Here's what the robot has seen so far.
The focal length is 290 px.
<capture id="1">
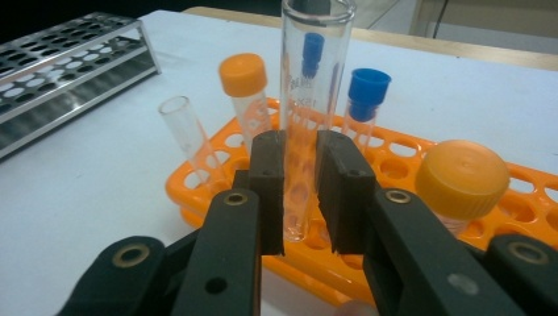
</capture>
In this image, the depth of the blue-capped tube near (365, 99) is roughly 12 cm.
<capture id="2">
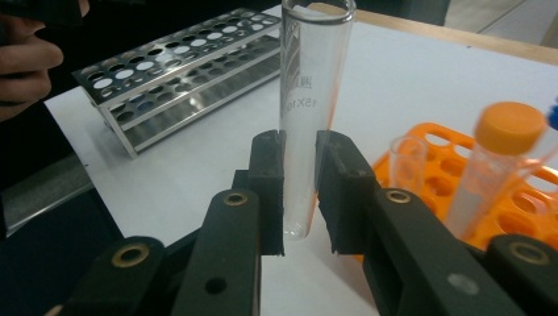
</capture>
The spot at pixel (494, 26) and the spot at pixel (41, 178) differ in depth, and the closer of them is the spot at pixel (41, 178).
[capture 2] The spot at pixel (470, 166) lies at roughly 13 cm from the camera.
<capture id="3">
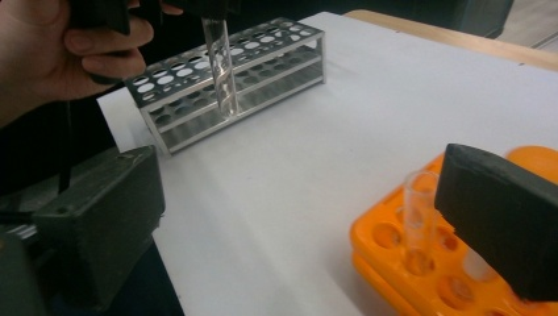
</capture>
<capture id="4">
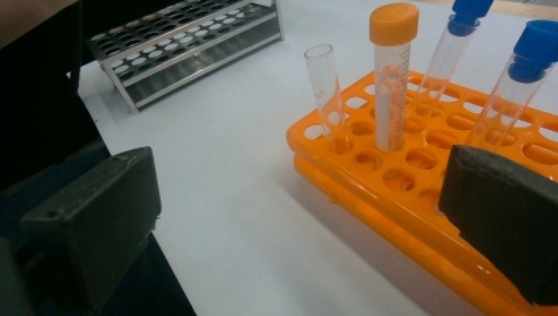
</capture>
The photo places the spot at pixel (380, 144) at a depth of 18 cm.
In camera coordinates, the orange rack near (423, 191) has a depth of 16 cm.
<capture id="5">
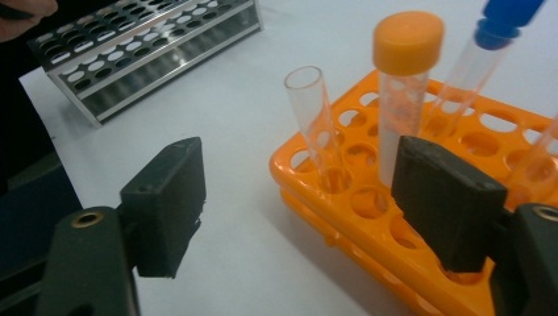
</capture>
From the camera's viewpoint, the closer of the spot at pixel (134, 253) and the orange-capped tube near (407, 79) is the spot at pixel (134, 253).
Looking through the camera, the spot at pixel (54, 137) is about 32 cm away.
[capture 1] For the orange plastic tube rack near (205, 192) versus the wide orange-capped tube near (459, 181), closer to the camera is the wide orange-capped tube.
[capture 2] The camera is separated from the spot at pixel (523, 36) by 186 cm.
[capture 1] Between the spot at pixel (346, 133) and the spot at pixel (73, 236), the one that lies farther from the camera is the spot at pixel (73, 236).
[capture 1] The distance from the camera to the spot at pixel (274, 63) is 41 cm.
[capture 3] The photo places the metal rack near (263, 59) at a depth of 34 cm.
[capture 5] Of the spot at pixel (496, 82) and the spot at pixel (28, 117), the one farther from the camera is the spot at pixel (28, 117).
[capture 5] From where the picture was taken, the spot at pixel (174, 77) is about 35 cm away.
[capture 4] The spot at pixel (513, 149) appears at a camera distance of 16 cm.
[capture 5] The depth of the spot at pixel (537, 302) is 5 cm.
